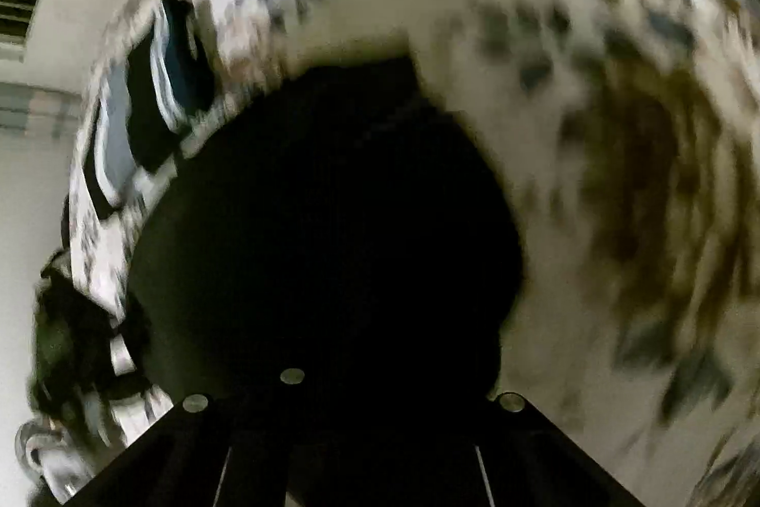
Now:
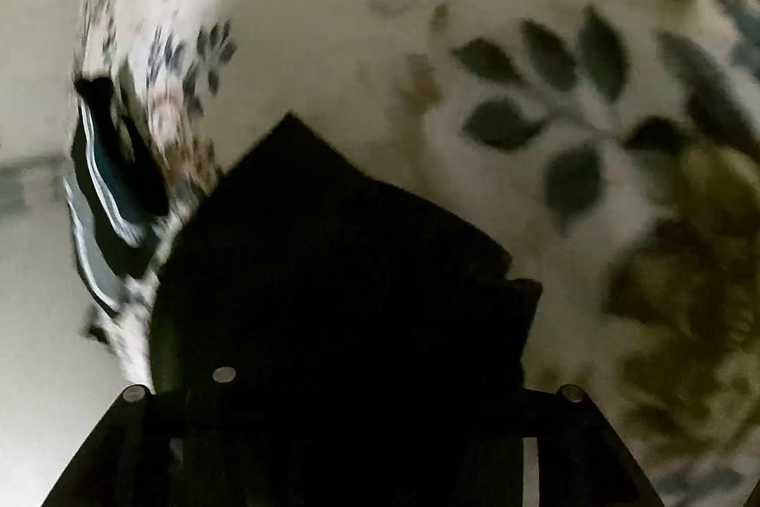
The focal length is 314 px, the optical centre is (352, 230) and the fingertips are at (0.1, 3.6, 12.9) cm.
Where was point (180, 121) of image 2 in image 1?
[256, 37]
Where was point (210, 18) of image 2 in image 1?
out of view
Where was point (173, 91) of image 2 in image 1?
[256, 17]
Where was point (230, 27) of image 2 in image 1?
out of view
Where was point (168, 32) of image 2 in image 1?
out of view
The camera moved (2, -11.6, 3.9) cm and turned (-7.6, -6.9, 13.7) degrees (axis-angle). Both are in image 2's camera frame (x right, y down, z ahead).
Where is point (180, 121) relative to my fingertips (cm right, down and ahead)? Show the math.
Match in image 1: (256, 37)
Lens distortion: too large to triangulate
Depth ≈ 20.0 cm
Right of the camera ≈ -12.9 cm
Down from the camera ≈ -8.2 cm
From the fingertips = (right, down, depth) − fingertips = (-12.9, -8.2, 20.0) − (0.1, 3.6, 12.9) = (-13.0, -11.8, 7.1) cm
Between the fingers? no
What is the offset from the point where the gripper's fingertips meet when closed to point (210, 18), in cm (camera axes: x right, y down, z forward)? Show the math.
Match in image 1: out of view, so can't triangulate
Depth ≈ 15.7 cm
Right of the camera ≈ -9.3 cm
Down from the camera ≈ -14.1 cm
From the fingertips = (right, down, depth) − fingertips = (-9.3, -14.1, 15.7) − (0.1, 3.6, 12.9) = (-9.4, -17.7, 2.8) cm
Between the fingers? no
